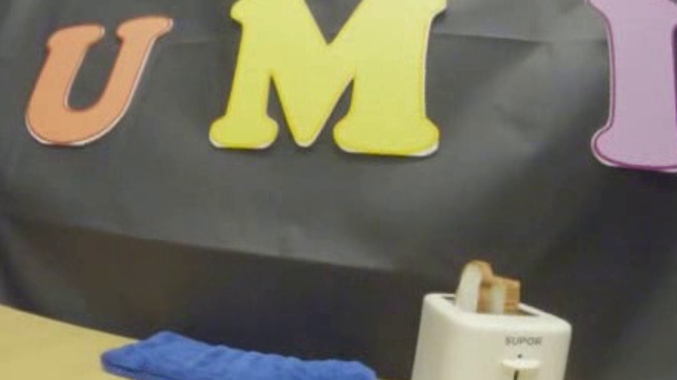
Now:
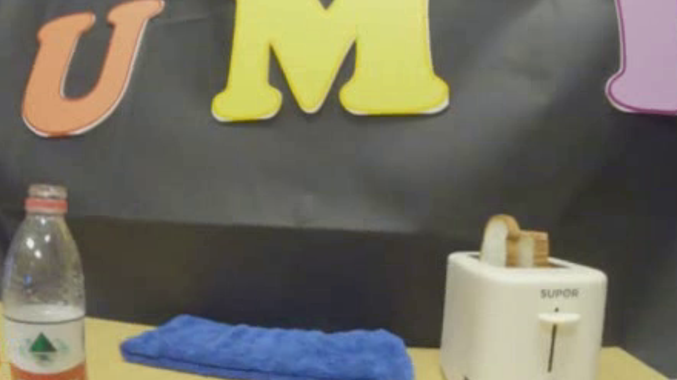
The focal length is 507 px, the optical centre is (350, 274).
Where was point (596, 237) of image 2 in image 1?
[569, 286]
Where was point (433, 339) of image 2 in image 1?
[403, 373]
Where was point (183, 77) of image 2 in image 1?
[185, 99]
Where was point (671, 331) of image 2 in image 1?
[636, 379]
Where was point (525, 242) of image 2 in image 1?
[497, 288]
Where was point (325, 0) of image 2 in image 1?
[328, 36]
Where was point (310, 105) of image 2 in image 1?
[304, 138]
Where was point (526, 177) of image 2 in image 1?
[506, 225]
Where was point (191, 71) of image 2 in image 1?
[193, 94]
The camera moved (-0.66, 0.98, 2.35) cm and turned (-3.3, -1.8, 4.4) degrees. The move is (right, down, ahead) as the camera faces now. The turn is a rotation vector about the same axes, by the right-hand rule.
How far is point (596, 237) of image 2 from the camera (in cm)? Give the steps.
Match in image 1: (569, 286)
Lens distortion: too large to triangulate
Estimated depth ≈ 63.0 cm
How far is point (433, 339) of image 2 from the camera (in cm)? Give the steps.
Match in image 1: (403, 373)
Lens distortion: too large to triangulate
Estimated depth ≈ 72.2 cm
